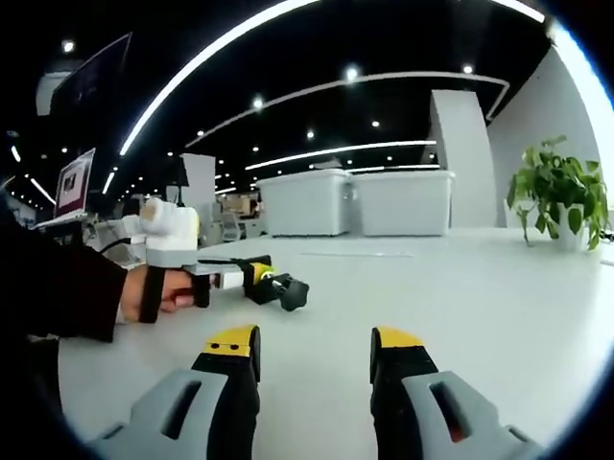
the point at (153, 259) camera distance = 6 in
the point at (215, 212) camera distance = 145 in
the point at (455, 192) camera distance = 84 in
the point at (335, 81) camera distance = 94 in
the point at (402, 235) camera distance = 28 in
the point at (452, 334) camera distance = 5 in
